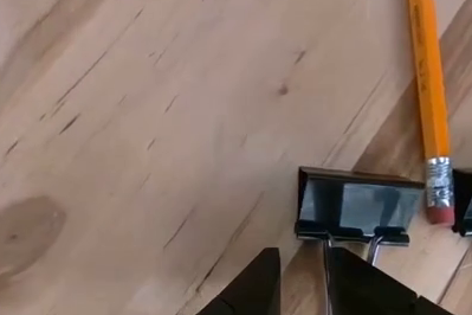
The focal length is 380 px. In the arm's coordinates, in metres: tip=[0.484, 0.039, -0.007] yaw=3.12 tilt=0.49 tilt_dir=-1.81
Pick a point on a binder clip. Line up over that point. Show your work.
Binder clip: at (357, 205)
Going straight down, the gripper lands at: (310, 261)
Gap right in the picture ≈ 0.011 m
Gap up in the picture ≈ 0.015 m
Picture right, in the arm's axes = (cos(yaw), sin(yaw)) = (cos(3.12), sin(3.12)) = (-1.000, 0.022)
Picture up, in the arm's axes = (-sin(yaw), cos(yaw)) = (-0.022, -1.000)
Move = gap right × picture right + gap up × picture up = 0.011 × (-1.000, 0.022) + 0.015 × (-0.022, -1.000) = (-0.011, -0.015) m
Target = tip + move = (0.484, 0.039) + (-0.011, -0.015) = (0.473, 0.024) m
Length of the move = √((-0.011)² + (-0.015)²) = 0.019 m
Lined up to begin with (within 0.02 m)? 0.019 < 0.02, so yes
